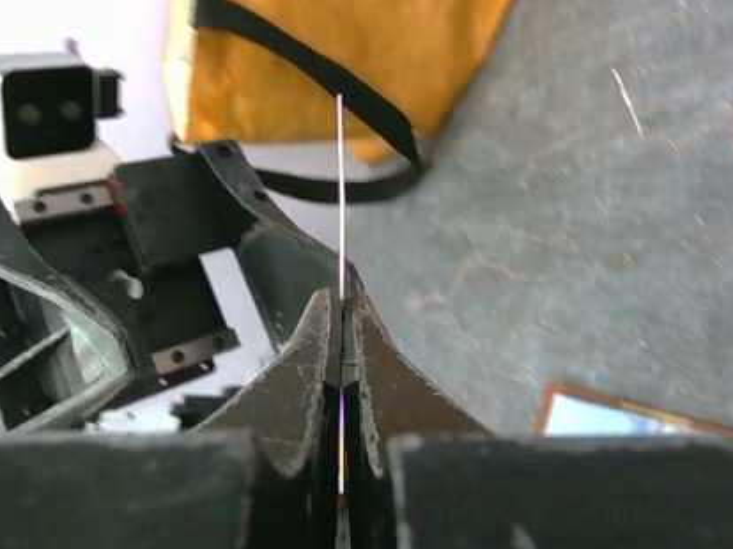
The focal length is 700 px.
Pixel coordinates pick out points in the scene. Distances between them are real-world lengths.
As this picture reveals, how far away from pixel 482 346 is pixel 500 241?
0.258 ft

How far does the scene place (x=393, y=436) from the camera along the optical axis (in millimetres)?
78

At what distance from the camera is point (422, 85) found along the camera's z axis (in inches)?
24.19

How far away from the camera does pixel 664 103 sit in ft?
1.331

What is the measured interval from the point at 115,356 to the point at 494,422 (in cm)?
31.0

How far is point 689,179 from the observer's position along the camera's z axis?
374 mm

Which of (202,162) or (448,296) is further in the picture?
(448,296)

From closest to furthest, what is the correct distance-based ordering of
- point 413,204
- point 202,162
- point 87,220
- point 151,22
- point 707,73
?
point 87,220, point 202,162, point 707,73, point 413,204, point 151,22

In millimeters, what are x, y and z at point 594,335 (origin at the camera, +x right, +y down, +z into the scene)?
(131, 35, 404)

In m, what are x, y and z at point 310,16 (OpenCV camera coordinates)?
(-0.047, -0.219, 0.574)

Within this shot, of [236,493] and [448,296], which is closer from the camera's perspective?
[236,493]

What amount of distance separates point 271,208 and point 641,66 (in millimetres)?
273

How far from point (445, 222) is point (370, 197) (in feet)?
0.369

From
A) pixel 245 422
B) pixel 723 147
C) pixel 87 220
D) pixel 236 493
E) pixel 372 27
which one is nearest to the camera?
pixel 236 493

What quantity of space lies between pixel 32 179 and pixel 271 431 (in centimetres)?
25.3

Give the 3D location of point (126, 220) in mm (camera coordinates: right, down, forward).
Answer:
(-105, -24, 299)

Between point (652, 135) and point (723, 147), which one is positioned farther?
point (652, 135)

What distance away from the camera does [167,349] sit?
0.295 meters

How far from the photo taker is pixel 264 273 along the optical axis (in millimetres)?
297

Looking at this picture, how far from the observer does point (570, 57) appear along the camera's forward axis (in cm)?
50.2

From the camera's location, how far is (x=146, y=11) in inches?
28.12

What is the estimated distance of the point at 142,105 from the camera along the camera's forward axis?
742 mm

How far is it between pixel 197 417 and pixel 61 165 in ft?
0.924
